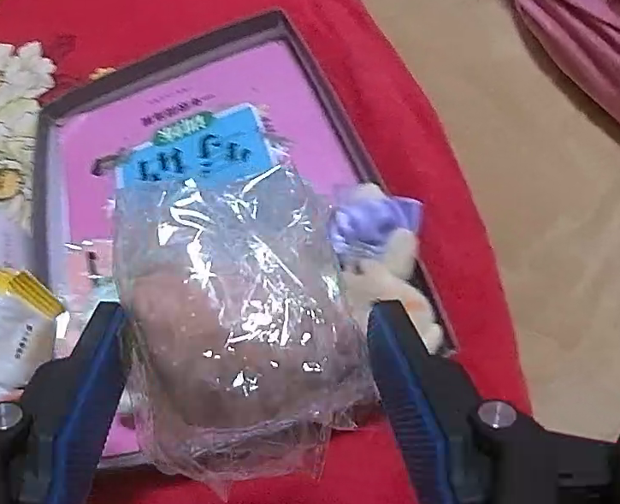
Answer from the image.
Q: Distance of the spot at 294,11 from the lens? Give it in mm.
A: The camera is 429 mm from the spot at 294,11.
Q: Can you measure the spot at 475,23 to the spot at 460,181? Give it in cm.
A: About 17.9 cm apart.
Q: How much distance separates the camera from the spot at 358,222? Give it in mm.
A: Approximately 271 mm.
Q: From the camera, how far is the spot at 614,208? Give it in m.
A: 0.310 m from the camera.
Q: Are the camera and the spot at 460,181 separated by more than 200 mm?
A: yep
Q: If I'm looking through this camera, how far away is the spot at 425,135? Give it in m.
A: Around 0.339 m.
